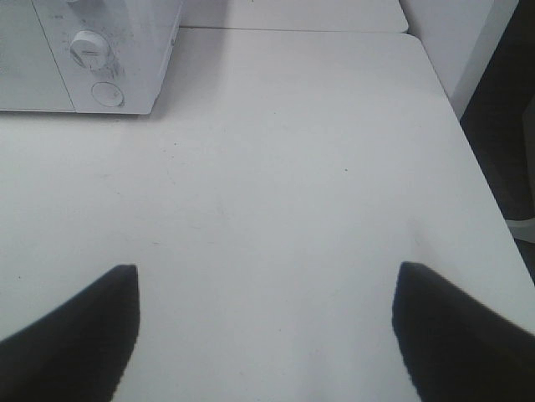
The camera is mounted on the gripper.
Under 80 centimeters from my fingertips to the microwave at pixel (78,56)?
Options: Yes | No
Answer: Yes
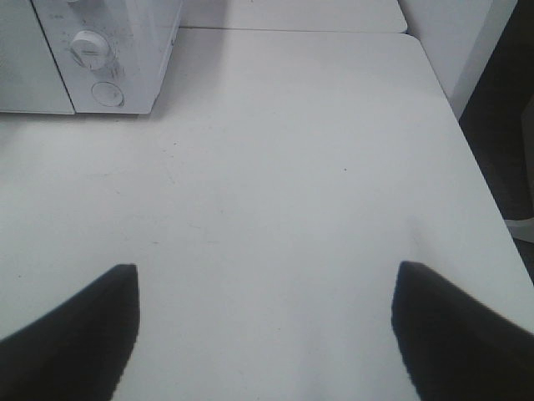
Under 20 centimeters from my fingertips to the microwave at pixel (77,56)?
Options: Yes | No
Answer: No
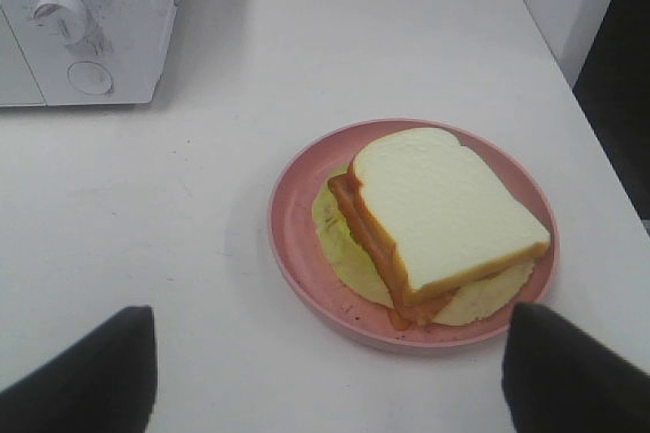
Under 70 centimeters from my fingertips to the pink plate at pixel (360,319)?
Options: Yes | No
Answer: Yes
